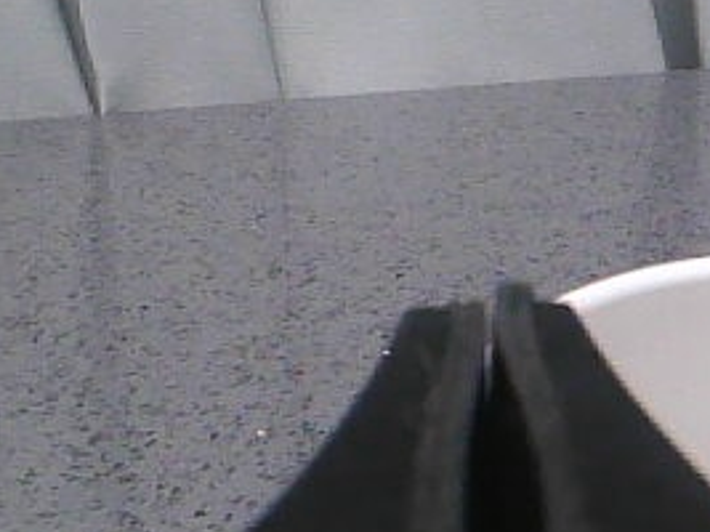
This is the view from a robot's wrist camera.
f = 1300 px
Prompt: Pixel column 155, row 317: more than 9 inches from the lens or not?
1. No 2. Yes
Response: 2.

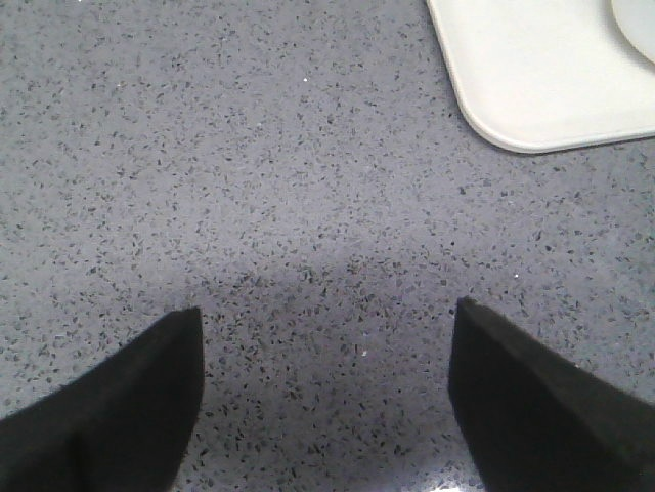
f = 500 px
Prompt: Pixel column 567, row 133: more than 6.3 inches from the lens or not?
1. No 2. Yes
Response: 2.

